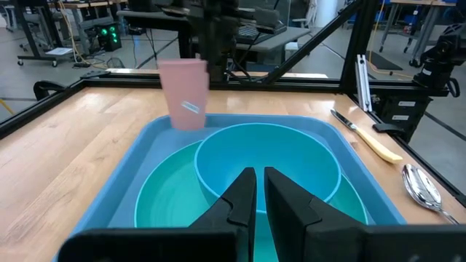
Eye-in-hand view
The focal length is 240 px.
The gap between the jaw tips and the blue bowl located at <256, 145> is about 17 centimetres.
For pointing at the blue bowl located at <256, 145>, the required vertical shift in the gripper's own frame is down.
